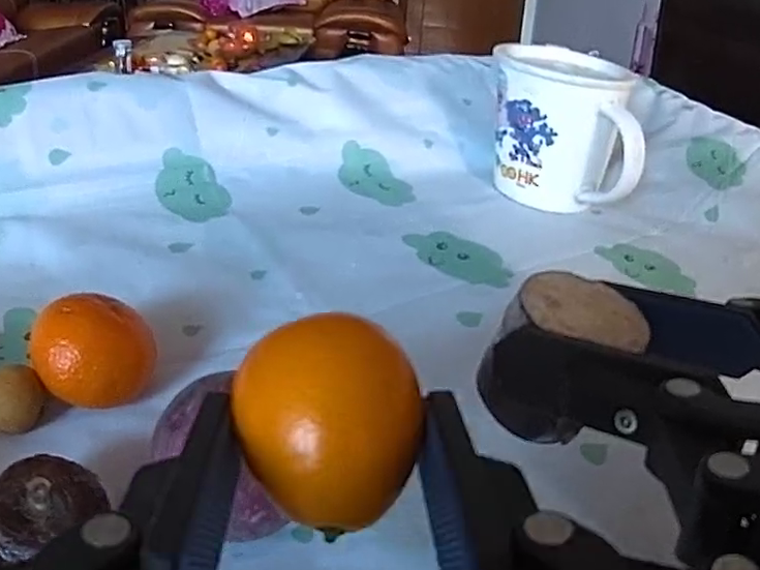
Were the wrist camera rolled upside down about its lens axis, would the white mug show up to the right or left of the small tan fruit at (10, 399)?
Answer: left
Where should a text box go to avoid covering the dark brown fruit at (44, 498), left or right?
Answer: right
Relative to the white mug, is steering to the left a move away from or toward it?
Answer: away from
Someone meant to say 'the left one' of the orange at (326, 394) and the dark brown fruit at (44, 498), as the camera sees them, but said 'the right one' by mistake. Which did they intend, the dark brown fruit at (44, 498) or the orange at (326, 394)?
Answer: the dark brown fruit
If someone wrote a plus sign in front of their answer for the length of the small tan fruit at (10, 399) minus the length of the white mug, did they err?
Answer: yes
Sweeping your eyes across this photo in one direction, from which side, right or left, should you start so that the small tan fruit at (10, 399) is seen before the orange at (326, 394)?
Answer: left
